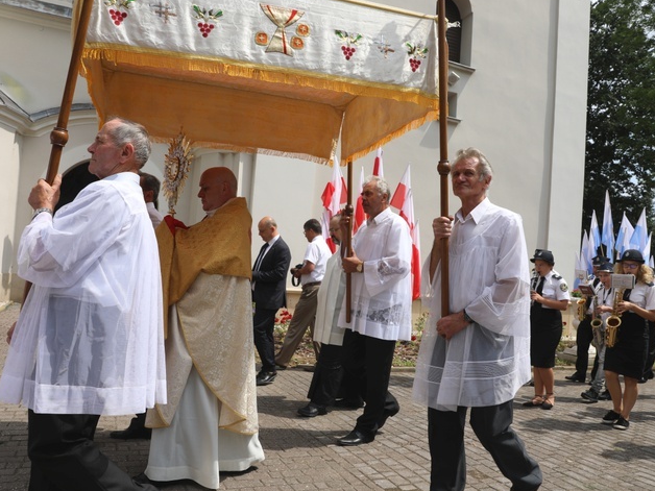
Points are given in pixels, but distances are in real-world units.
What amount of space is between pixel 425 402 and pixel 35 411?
2034 millimetres

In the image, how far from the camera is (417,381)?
11.9 ft

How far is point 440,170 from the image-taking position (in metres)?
3.75

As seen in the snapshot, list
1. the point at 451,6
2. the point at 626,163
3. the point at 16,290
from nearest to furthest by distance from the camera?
the point at 16,290, the point at 451,6, the point at 626,163

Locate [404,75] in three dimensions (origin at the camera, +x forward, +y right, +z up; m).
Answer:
(4.00, 0.50, 1.11)

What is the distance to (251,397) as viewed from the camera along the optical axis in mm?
4217

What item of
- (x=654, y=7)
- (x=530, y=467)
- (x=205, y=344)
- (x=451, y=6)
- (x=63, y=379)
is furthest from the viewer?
(x=654, y=7)

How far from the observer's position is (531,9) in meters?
15.7

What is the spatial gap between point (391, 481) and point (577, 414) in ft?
13.1

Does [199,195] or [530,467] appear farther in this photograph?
[199,195]

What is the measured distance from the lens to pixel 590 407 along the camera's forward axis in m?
7.86

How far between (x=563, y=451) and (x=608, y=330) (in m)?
1.67

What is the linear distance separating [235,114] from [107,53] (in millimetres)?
2194

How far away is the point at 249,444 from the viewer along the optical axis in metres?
4.23

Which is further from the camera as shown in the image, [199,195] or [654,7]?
[654,7]

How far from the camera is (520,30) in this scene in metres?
15.7

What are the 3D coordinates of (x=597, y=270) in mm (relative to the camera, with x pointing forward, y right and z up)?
(8941, 3940, -366)

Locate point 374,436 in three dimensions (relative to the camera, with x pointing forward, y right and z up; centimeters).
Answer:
(524, 41, -163)

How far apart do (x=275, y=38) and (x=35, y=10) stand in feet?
37.1

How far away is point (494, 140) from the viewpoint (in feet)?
50.5

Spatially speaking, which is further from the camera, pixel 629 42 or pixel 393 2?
pixel 629 42

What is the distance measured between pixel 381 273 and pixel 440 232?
65.9 inches

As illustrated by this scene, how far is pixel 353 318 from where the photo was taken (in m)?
5.33
